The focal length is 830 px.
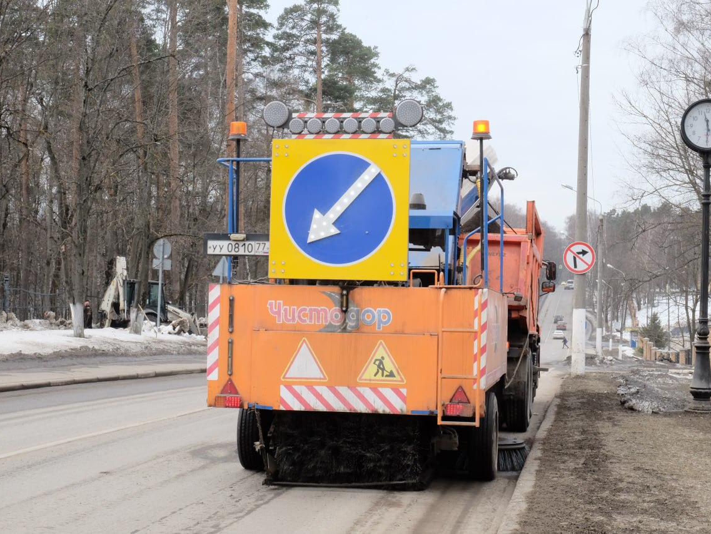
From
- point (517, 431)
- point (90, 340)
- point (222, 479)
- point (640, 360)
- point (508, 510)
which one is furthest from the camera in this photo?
point (640, 360)

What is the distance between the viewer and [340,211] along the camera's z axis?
695cm

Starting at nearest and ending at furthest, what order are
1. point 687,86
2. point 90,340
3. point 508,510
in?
point 508,510 < point 90,340 < point 687,86

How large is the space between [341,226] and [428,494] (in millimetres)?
2439

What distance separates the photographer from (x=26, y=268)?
49405mm

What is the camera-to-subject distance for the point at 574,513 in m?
5.91

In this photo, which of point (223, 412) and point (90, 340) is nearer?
point (223, 412)

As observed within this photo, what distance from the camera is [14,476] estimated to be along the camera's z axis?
297 inches

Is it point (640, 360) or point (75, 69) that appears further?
point (640, 360)

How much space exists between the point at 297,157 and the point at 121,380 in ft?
42.3

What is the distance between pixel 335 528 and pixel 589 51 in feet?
64.4

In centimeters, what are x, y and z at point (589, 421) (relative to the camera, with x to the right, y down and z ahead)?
(318, 210, 1117)

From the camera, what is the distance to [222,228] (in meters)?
39.4

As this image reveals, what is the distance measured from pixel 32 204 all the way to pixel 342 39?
1791cm

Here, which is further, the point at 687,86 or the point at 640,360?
the point at 640,360

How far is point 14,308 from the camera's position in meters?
33.4

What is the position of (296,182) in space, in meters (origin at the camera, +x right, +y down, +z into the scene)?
(-0.50, -0.72, 7.01)

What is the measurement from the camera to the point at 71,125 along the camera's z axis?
28.7 meters

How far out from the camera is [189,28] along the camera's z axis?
3006cm

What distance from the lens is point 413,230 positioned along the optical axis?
7794 millimetres

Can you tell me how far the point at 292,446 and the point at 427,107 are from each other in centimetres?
4125

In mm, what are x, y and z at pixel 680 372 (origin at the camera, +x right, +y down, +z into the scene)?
(10202, 3322, 25812)

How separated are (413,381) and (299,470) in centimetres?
145
